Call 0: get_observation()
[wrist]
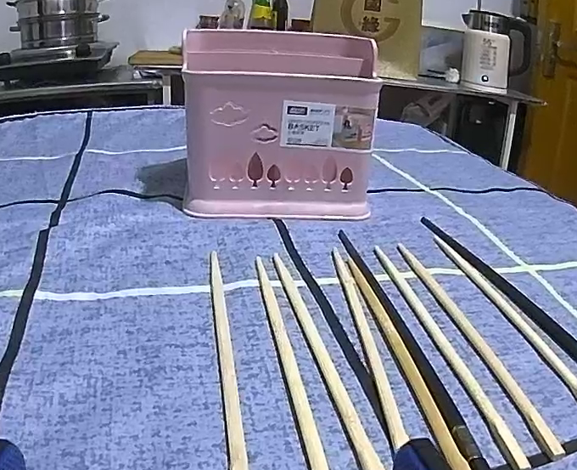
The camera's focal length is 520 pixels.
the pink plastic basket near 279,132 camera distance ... 378 mm
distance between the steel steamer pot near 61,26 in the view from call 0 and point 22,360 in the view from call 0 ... 1338 mm
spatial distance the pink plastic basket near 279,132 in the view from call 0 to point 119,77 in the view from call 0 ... 1061 mm
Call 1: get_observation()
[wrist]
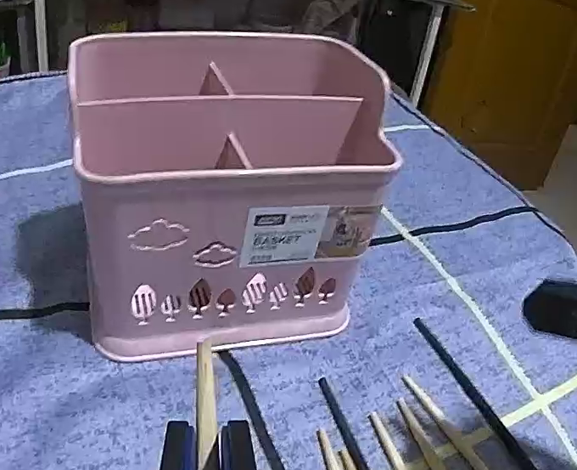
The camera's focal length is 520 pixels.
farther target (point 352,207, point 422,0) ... point 422,0
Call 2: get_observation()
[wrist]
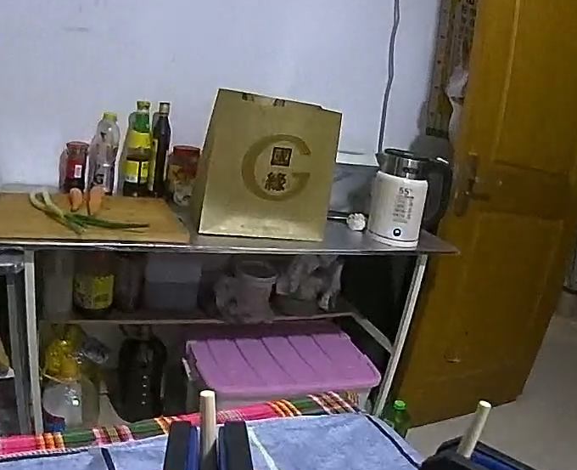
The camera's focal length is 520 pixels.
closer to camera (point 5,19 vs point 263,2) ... point 5,19
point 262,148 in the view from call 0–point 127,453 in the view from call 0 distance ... 255 mm
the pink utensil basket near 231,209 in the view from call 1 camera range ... 221 mm
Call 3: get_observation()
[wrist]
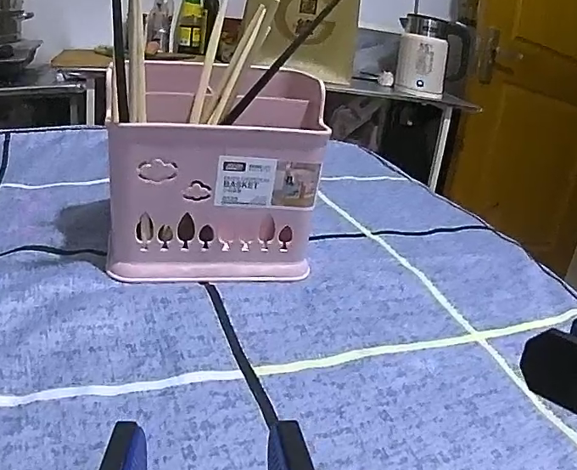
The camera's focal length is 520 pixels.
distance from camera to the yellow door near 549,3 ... 1515 mm
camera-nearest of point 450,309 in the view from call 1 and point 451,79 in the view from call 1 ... point 450,309 in the view from call 1
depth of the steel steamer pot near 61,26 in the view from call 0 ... 1275 mm
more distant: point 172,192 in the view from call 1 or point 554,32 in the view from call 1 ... point 554,32 in the view from call 1
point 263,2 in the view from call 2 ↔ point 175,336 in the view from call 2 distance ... 1049 mm
